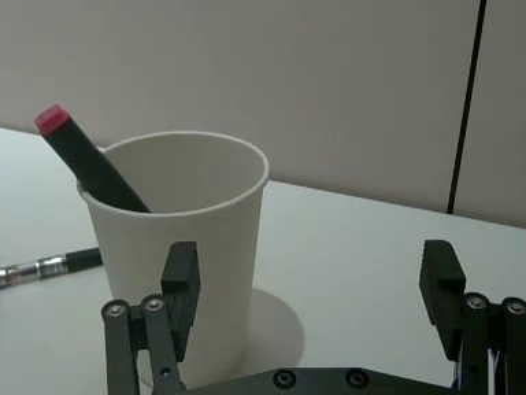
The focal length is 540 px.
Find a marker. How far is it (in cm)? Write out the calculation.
Position in the image: (92, 169)
Endpoints: (76, 178), (103, 155)
Size in pixels = sqrt((103 - 76)**2 + (178 - 155)**2) = 35 px
True size ~ 1.5 cm
Distance from the camera = focal length * true size / size in pixels = 540 * 1.5 / 35 = 23.1 cm
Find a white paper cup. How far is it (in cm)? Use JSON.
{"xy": [199, 180], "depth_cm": 29.7}
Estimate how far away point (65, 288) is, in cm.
34.5
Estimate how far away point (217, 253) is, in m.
0.23
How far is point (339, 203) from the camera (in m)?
0.45
